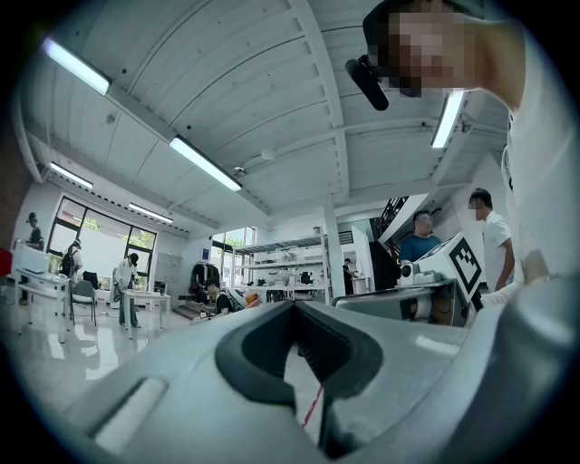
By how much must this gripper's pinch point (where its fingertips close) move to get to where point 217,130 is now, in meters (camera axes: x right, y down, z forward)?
(-0.980, -1.395, 1.318)

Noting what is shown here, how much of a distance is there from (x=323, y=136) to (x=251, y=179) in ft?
4.89

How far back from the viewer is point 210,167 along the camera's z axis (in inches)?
61.96

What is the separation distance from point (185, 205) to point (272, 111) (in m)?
3.17

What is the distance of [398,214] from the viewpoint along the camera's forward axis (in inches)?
169.51

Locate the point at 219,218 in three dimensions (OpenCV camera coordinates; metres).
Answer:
(-2.214, -0.426, 3.913)

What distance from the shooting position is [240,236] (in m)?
7.06

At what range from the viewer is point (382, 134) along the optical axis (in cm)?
150.5

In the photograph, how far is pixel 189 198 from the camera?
2.73 m

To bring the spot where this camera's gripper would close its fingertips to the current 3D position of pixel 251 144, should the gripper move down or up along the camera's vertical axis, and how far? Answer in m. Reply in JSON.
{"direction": "up", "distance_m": 1.311}

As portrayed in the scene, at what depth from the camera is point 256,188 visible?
2673 millimetres

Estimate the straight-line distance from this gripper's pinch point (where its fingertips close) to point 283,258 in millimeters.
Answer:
2505

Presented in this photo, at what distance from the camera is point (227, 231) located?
410.8 centimetres

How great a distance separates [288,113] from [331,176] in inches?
54.61

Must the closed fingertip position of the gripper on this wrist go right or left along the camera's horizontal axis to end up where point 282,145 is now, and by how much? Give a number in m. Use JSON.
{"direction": "left", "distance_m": 0.146}

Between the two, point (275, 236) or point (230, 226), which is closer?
point (230, 226)

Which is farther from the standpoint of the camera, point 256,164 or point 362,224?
point 362,224

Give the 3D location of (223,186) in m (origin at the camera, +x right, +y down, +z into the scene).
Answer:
(-1.385, -0.942, 2.525)

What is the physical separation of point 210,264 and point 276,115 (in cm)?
603.1

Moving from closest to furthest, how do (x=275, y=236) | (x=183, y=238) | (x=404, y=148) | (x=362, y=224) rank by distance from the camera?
1. (x=404, y=148)
2. (x=183, y=238)
3. (x=275, y=236)
4. (x=362, y=224)

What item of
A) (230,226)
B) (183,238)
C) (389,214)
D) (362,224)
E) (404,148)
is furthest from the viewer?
(362,224)

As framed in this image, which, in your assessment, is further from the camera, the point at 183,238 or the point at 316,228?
the point at 183,238

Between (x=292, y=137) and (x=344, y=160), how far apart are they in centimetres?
83.6

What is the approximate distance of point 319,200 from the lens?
9.864 feet

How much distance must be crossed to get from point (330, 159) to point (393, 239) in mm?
5957

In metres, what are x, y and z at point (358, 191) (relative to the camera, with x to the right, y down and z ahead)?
(1.466, -0.907, 2.785)

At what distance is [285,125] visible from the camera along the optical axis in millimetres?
1479
